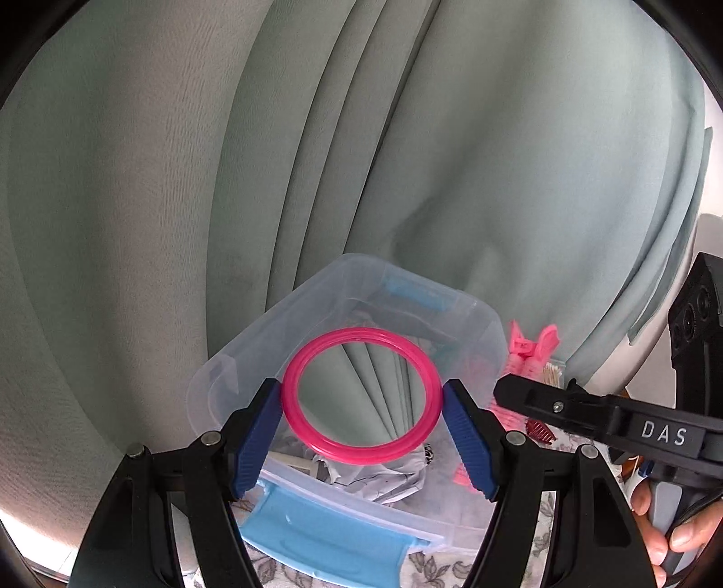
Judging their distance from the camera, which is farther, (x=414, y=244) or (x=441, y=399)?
(x=414, y=244)

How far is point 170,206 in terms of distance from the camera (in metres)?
0.152

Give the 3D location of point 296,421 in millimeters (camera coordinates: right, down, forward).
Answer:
(-27, 46, 107)

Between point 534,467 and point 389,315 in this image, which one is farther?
point 389,315

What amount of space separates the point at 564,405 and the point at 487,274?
34.8 centimetres

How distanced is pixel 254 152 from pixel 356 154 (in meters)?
0.155

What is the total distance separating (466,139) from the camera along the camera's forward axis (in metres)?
0.315

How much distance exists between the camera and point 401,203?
1.270 feet

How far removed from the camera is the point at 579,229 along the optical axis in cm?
31.7

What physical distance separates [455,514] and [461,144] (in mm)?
467

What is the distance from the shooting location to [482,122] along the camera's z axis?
0.293 m

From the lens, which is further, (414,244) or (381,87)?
(414,244)

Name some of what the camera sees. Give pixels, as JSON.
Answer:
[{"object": "pink-rimmed round mirror", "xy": [361, 392]}]

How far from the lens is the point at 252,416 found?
0.087 meters

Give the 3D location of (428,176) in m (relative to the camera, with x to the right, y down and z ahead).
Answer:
(0.098, -0.193, 0.360)

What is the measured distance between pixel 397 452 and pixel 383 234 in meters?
0.363

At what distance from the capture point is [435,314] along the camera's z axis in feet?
1.114

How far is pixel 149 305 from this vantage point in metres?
0.175
